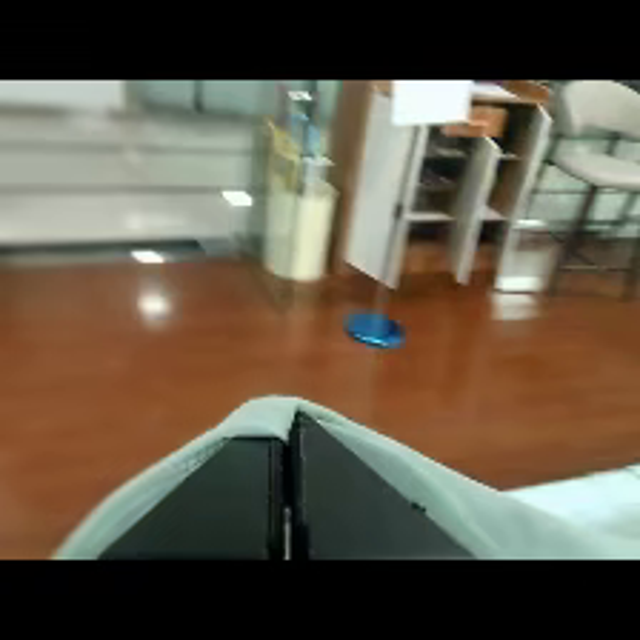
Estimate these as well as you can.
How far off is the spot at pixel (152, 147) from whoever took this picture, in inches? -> 107.5
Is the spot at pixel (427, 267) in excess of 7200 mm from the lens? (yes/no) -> No
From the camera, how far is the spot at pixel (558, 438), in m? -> 2.094
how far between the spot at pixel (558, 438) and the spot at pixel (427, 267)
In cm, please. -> 104.4
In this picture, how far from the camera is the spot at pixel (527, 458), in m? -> 1.990
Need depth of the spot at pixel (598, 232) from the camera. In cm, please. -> 329.9
